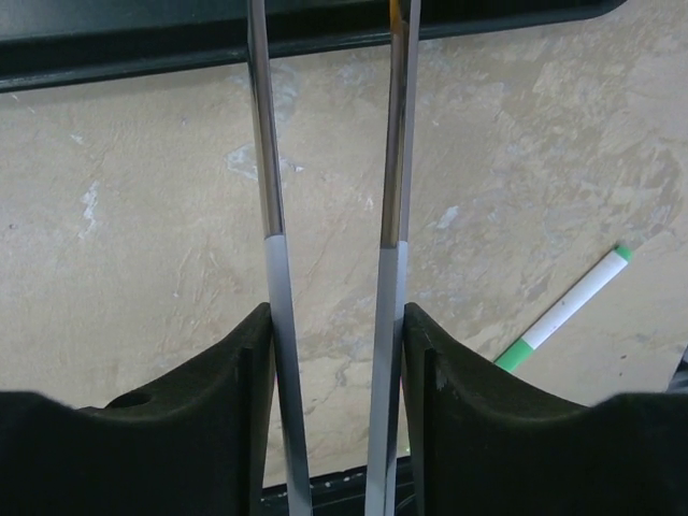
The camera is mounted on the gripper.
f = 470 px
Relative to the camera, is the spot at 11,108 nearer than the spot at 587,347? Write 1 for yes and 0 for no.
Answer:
1
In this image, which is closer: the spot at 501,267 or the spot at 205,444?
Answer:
the spot at 205,444
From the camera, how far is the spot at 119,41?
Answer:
about 18.3 centimeters
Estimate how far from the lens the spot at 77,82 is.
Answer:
about 17.2 centimeters
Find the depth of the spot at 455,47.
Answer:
about 22.6 centimeters
